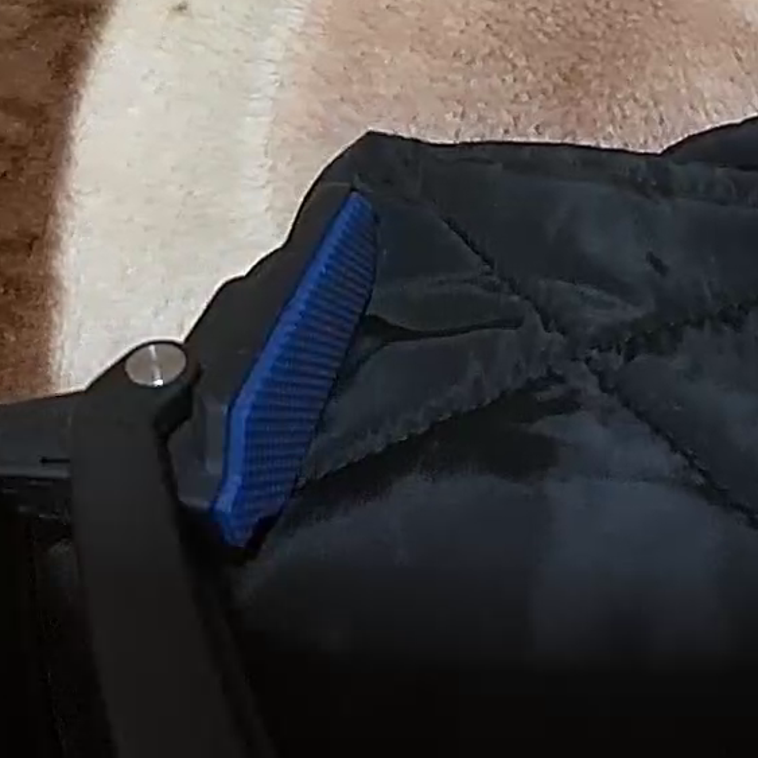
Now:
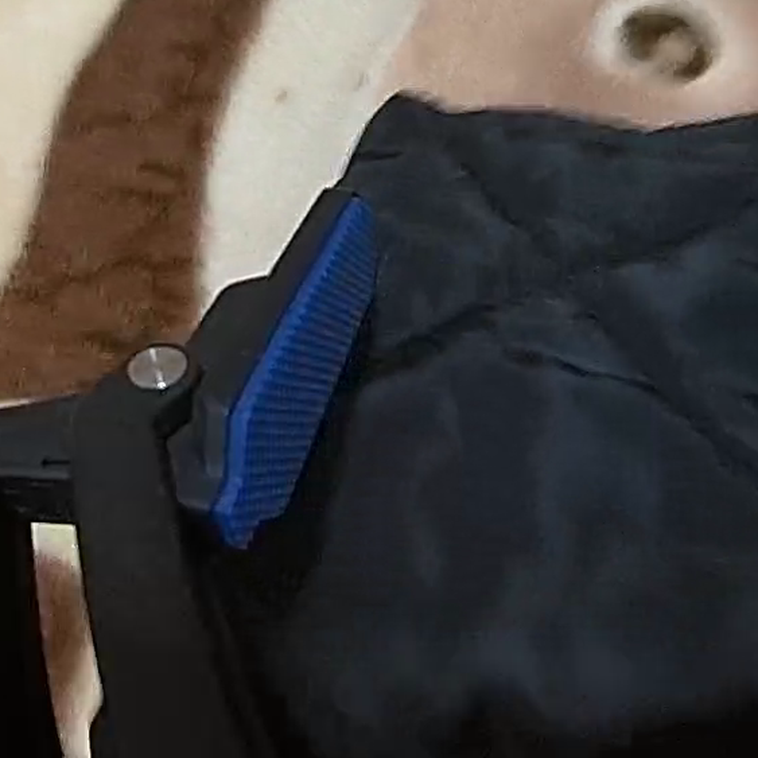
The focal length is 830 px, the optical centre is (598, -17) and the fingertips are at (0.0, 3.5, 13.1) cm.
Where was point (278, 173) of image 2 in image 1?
[168, 113]
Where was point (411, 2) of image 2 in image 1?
out of view
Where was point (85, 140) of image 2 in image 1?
out of view
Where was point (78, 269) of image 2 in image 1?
out of view
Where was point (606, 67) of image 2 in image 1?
out of view
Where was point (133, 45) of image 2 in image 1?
out of view
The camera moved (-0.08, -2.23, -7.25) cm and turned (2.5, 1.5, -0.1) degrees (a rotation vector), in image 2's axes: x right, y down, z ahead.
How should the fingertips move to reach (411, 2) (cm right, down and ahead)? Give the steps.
Same point in image 1: out of view, so can't triangulate
Depth by eye ≈ 26.3 cm
Right of the camera = (x − centre x) × depth ÷ focal length = (411 − 598) × 26.3 ÷ 830 = -5.9 cm
Down from the camera = (y − centre y) × depth ÷ focal length = (2 − (-17)) × 26.3 ÷ 830 = 0.6 cm
From the fingertips = (right, down, depth) − fingertips = (-5.9, 0.6, 26.3) − (0.0, 3.5, 13.1) = (-5.9, -2.9, 13.2) cm
If I closed now, would that point be between the fingertips? no
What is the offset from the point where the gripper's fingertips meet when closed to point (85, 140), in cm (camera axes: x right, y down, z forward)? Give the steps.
Same point in image 1: out of view, so can't triangulate
Depth by eye ≈ 21.3 cm
Right of the camera ≈ -15.5 cm
Down from the camera ≈ 4.8 cm
From the fingertips = (right, down, depth) − fingertips = (-15.5, 4.8, 21.3) − (0.0, 3.5, 13.1) = (-15.5, 1.3, 8.2) cm
If I closed now, would that point be between the fingertips? no
